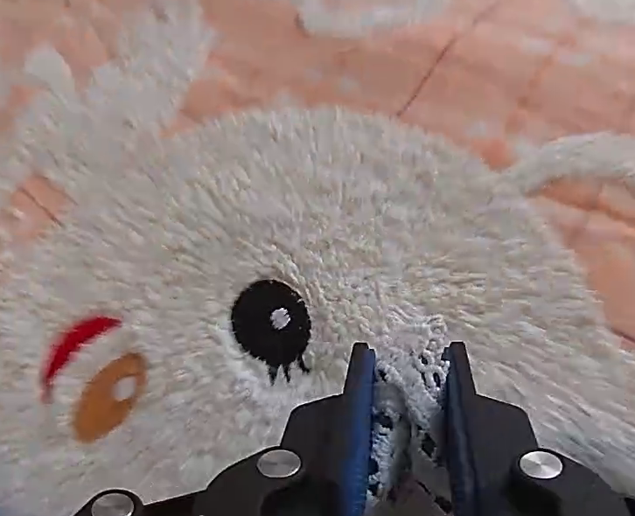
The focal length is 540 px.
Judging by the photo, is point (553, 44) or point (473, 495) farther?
point (553, 44)

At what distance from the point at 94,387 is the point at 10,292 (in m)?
0.074

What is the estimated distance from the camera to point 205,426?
0.156 m

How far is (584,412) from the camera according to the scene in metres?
0.133

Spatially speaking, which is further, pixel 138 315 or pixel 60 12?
pixel 60 12

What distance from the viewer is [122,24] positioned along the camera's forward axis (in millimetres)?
308

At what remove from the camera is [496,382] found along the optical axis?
0.471 feet

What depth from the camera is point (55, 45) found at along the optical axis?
318mm

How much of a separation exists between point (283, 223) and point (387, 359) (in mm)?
64

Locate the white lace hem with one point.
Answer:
(416, 376)

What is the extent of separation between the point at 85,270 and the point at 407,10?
18.9 cm

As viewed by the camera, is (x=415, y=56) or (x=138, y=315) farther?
(x=415, y=56)

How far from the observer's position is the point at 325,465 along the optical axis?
81mm

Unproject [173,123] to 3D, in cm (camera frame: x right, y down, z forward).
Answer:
(-6.8, -6.1, 23.9)

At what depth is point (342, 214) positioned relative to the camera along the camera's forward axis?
0.186m

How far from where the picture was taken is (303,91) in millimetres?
226

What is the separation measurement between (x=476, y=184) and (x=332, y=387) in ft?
0.276

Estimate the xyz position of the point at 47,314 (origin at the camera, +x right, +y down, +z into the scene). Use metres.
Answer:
(-0.110, 0.023, 0.197)
